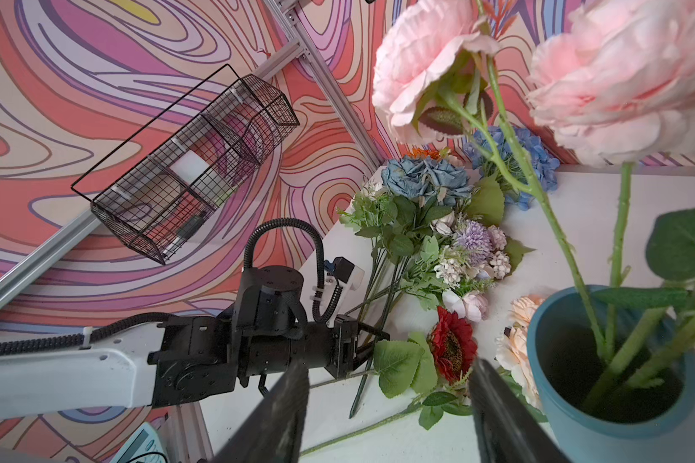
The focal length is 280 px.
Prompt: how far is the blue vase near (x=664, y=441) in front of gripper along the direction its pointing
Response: Something like 0.009 m.

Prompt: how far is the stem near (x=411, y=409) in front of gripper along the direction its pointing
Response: Something like 0.156 m.

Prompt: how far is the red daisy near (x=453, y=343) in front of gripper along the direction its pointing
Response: Something like 0.195 m.

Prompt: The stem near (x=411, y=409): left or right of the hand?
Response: Hmm, right.

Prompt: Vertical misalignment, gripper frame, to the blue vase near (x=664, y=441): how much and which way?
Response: Approximately 0.059 m down.

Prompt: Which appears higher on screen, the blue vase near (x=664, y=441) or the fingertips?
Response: The fingertips are higher in the photo.

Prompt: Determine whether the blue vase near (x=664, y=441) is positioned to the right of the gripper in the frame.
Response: Yes

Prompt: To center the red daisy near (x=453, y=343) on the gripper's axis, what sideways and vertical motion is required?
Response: You'd move 0.089 m to the right and 0.220 m down.

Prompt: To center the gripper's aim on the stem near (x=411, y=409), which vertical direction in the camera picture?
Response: Move down in the image.

